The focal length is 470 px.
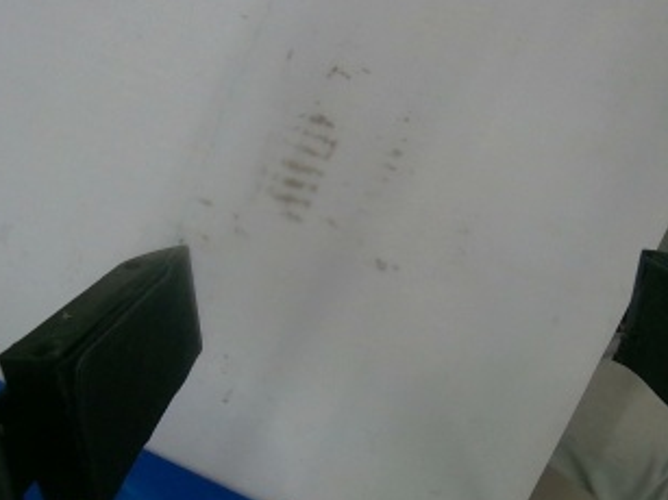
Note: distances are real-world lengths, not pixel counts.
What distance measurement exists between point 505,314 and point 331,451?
6.06 inches

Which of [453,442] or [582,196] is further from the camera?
[453,442]

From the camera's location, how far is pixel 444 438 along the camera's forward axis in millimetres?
322

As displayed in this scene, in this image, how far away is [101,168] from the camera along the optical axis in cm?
33.3

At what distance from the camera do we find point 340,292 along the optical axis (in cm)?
32.2

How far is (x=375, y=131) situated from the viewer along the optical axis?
312 millimetres

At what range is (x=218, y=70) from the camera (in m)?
0.320

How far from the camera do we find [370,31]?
30.8cm

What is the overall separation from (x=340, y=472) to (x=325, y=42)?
29.5cm

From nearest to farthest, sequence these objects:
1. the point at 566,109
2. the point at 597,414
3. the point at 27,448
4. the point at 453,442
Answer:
the point at 27,448
the point at 566,109
the point at 453,442
the point at 597,414

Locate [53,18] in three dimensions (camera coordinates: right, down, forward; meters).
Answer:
(-0.189, -0.156, 0.329)

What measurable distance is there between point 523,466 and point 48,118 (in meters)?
0.405

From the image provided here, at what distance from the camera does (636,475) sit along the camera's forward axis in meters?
0.429

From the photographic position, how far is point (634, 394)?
0.436m

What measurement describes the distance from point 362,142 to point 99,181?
183 millimetres

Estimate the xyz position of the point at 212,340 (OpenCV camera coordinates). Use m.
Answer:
(-0.084, 0.063, 0.334)

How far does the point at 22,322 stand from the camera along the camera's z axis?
0.347 meters

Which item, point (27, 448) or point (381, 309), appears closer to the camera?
point (27, 448)

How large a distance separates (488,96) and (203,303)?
23.7 centimetres

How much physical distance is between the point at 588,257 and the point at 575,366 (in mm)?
75

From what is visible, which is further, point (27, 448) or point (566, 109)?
point (566, 109)

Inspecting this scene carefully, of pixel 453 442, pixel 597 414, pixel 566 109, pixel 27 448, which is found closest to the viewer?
pixel 27 448

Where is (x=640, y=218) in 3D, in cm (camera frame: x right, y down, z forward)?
(20.3, -2.1, 29.9)
